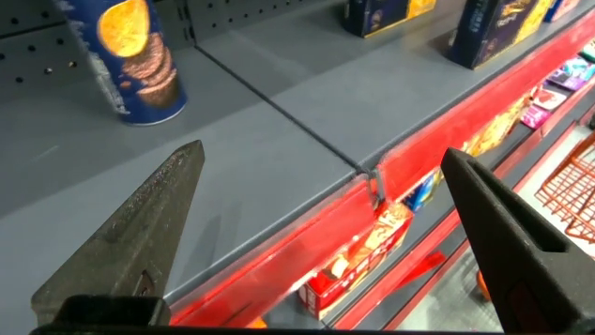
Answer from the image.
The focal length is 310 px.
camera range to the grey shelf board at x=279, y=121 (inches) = 11
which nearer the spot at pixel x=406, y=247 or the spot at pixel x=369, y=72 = spot at pixel x=369, y=72
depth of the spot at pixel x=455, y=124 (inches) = 12
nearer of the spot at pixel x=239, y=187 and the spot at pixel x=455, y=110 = spot at pixel x=239, y=187
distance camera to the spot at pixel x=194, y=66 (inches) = 14
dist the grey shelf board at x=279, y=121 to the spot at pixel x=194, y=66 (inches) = 5
